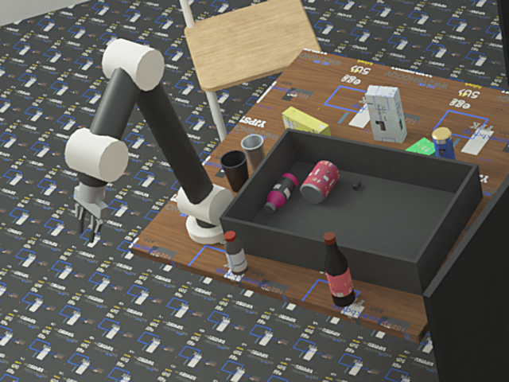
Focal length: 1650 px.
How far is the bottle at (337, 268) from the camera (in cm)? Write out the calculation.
Physical span ≈ 5.5 cm
Edge pixels: (326, 272), (347, 266)
Span in pixels = √((347 - 326)² + (272 - 266)²) = 22 px
Depth = focal length × physical span / span in pixels = 1650 × 5.5 / 22 = 412.5 cm
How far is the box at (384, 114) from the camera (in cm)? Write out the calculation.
Physical span ≈ 9.6 cm
Edge pixels: (370, 117), (402, 111)
Span in pixels = √((402 - 370)² + (117 - 111)²) = 33 px
Depth = focal length × physical span / span in pixels = 1650 × 9.6 / 33 = 480.0 cm
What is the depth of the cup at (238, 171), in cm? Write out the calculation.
Physical span ≈ 10.5 cm
Edge pixels: (229, 151), (244, 183)
Span in pixels = √((244 - 229)² + (183 - 151)²) = 35 px
Depth = focal length × physical span / span in pixels = 1650 × 10.5 / 35 = 495.0 cm
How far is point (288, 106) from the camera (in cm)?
504.7
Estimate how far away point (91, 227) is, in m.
4.221
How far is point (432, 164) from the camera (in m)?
4.557
